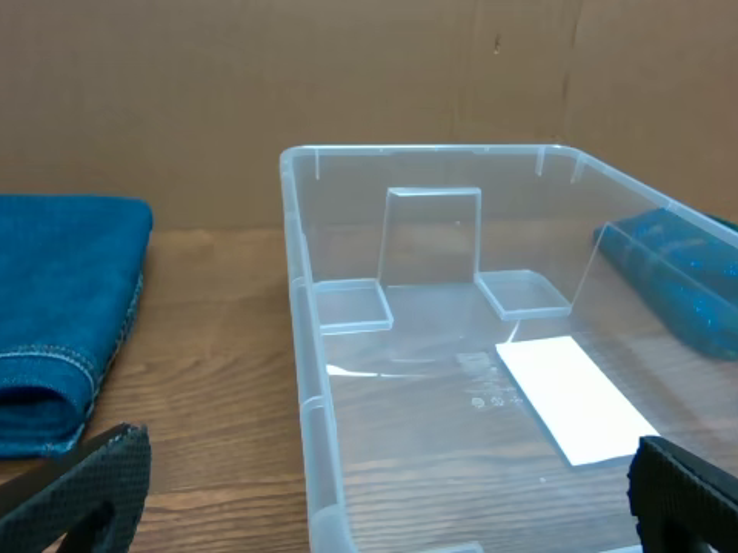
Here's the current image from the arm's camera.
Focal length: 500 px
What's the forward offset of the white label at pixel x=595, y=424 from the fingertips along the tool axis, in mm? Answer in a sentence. For the fingertips to be even with the white label at pixel x=595, y=424, the arm must advance 191 mm.
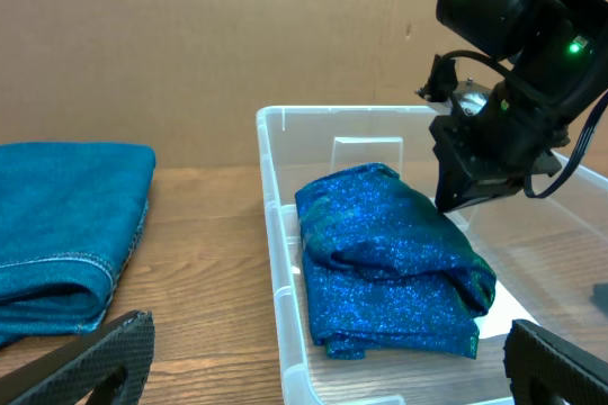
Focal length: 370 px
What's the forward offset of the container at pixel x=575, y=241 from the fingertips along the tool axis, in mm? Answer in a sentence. For the fingertips to be even with the container at pixel x=575, y=241, the arm must advance 209 mm.
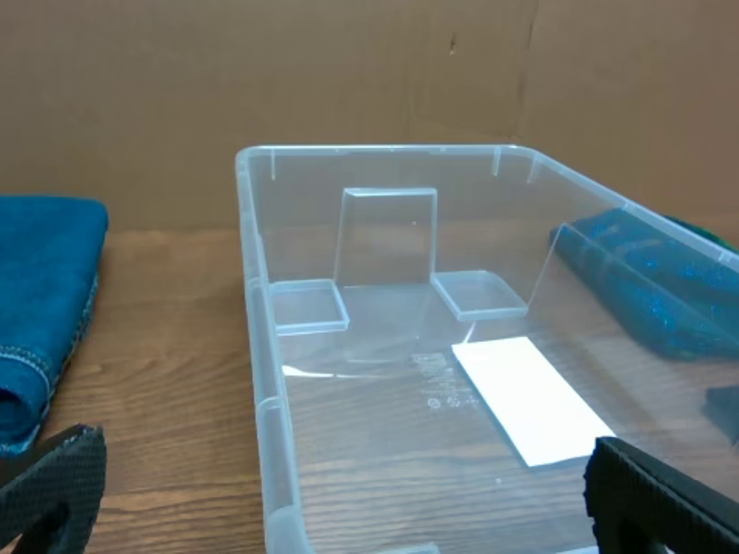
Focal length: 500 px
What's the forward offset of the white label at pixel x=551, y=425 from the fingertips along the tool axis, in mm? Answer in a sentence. For the fingertips to be even with the white label at pixel x=551, y=425, the arm must advance 191 mm.
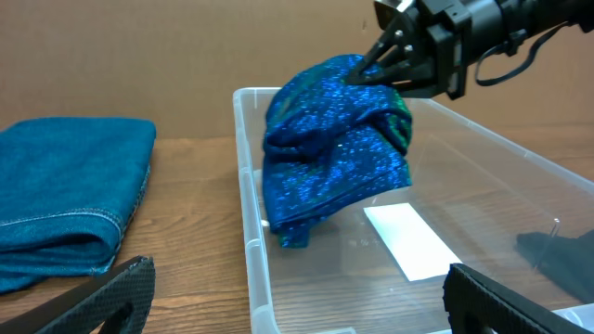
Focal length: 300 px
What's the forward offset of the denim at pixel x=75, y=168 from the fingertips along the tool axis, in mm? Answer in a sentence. For the fingertips to be even with the denim at pixel x=75, y=168, the arm must advance 259 mm.
